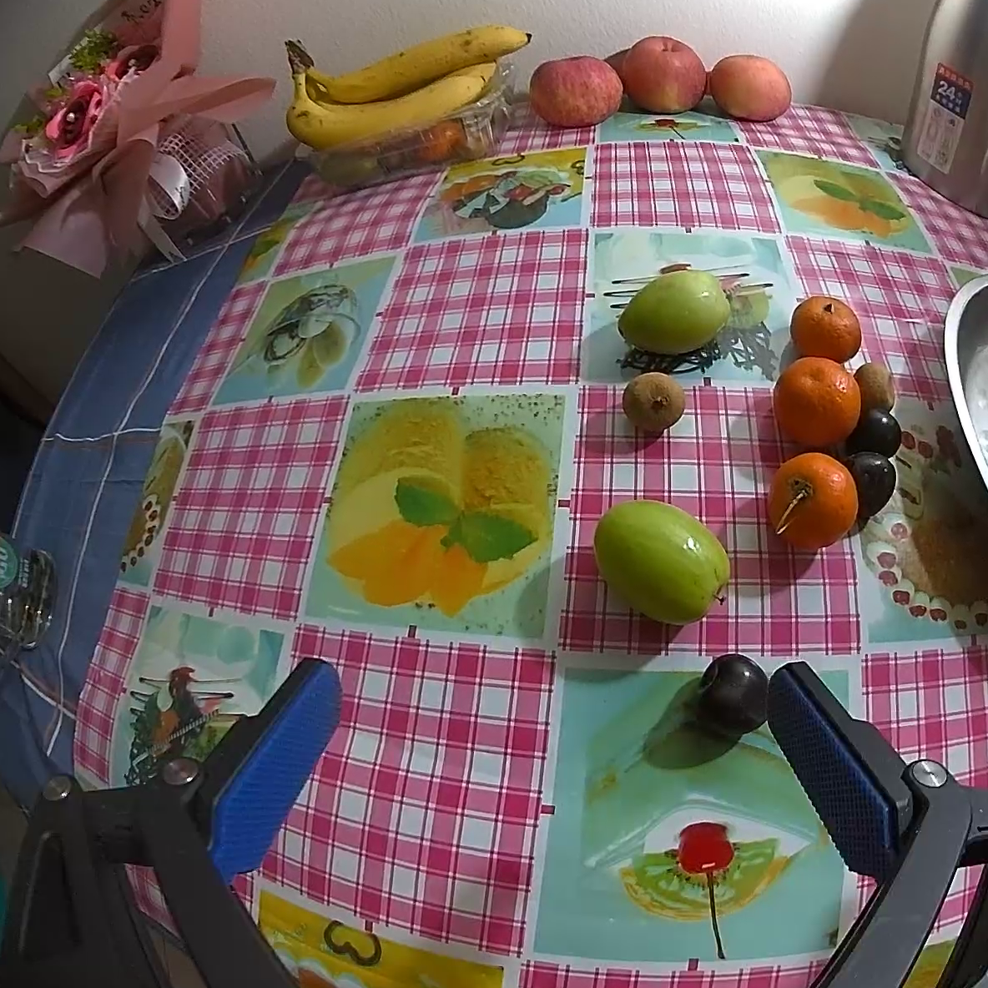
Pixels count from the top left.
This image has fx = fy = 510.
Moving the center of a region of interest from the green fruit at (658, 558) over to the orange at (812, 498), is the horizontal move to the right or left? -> Right
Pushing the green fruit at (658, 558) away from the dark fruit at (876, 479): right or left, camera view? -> Left
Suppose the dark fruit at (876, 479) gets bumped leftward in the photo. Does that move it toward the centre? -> Yes
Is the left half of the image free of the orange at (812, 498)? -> Yes
